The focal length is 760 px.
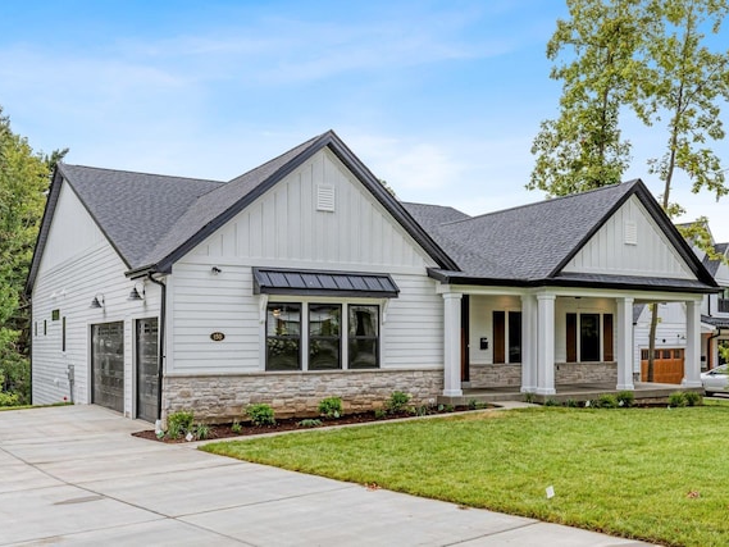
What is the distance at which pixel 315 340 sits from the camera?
15.9 meters

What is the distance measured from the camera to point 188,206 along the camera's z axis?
63.4 ft

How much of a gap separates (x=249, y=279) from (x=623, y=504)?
9.27 meters

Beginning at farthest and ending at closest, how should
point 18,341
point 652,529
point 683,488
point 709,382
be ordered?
point 18,341
point 709,382
point 683,488
point 652,529

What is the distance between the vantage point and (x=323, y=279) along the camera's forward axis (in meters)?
15.8

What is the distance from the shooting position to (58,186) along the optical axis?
22240 millimetres

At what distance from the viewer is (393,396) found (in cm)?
1647

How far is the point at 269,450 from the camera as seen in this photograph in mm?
11567

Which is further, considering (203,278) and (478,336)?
(478,336)

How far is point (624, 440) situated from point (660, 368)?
21796 millimetres

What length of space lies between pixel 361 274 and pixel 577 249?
18.7 feet

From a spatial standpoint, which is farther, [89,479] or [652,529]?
[89,479]

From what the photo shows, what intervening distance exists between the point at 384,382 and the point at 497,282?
12.0 ft

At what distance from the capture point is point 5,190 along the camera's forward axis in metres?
31.2

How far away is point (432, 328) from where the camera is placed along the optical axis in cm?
1744

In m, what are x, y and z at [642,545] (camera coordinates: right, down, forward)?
(2.33, 2.27, 6.30)

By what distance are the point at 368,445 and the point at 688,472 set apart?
4707mm

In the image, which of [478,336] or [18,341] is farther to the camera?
[18,341]

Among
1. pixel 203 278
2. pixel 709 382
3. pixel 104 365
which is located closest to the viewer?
pixel 203 278

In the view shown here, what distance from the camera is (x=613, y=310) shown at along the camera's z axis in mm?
22989

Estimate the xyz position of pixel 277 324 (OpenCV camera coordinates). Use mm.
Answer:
(-1771, 1043, 15490)

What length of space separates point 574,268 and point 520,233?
267 centimetres

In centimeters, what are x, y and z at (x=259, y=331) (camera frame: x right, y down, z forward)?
(-209, 115, 1519)
